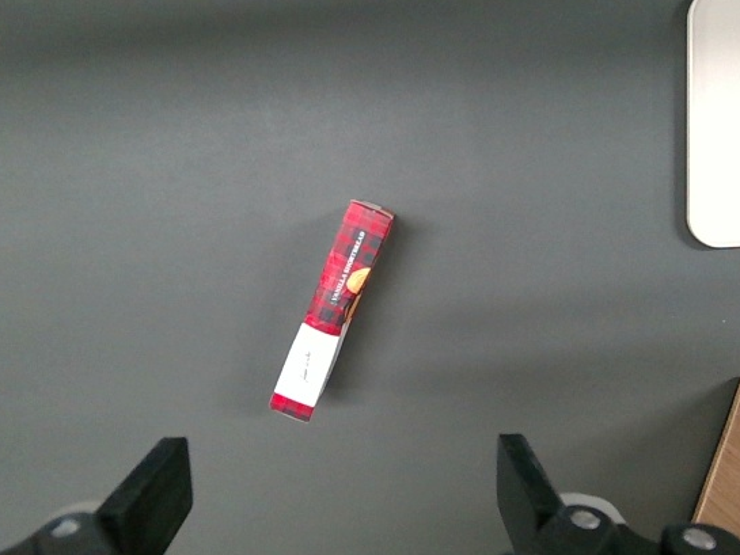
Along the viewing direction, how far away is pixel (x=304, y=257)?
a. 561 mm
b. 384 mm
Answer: a.
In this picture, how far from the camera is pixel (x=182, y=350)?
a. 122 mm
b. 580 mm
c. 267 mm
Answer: b.
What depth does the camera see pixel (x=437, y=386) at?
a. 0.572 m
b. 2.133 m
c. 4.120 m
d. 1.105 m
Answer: a.
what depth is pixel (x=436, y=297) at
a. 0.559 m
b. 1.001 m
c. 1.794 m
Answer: a.
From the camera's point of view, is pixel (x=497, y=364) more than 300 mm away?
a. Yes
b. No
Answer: a.
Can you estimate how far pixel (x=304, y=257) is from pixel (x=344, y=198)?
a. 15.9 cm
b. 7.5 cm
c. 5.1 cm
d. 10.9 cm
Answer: b.
